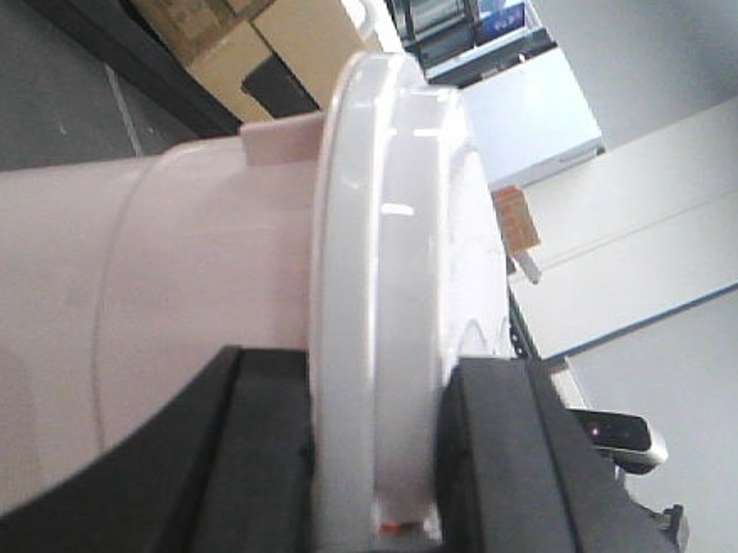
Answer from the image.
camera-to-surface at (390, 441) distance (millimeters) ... 104
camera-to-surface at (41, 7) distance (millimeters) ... 1003
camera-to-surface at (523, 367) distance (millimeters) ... 112
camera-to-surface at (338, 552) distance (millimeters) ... 101
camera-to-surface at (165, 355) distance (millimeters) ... 156
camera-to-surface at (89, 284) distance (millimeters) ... 165
